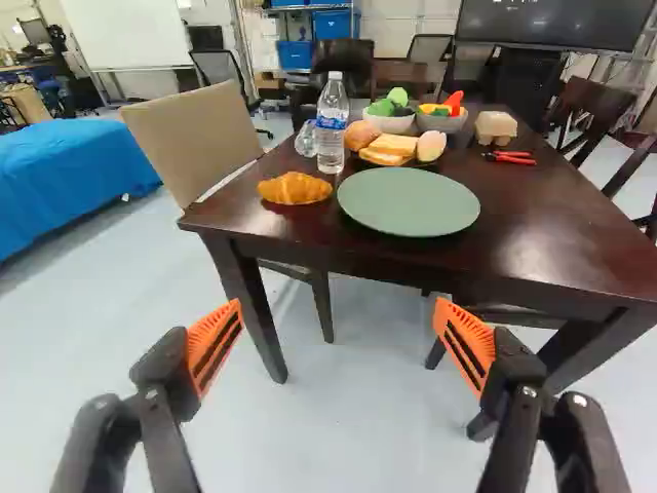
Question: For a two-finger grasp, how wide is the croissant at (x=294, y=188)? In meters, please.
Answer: 0.061 m

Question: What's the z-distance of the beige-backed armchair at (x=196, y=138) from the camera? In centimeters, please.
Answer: Estimated at 73.5 cm.

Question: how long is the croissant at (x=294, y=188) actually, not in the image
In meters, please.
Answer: 0.145 m, roughly.

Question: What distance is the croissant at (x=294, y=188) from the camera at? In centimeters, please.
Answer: 44.7 cm from the camera.

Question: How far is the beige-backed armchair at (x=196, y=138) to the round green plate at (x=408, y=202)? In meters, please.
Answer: Just about 0.672 m.

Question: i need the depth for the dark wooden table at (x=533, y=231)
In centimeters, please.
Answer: Depth: 39.5 cm.

